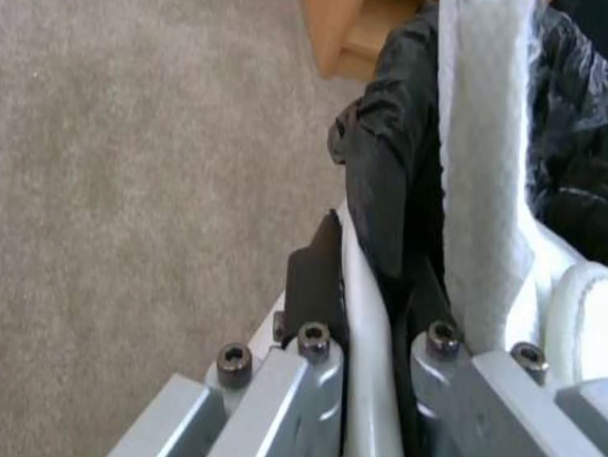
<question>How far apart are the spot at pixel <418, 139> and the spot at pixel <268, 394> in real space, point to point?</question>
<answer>7.8 cm</answer>
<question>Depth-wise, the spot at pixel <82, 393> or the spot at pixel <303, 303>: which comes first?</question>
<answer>the spot at pixel <303, 303></answer>
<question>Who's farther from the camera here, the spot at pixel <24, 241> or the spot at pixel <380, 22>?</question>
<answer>the spot at pixel <380, 22></answer>
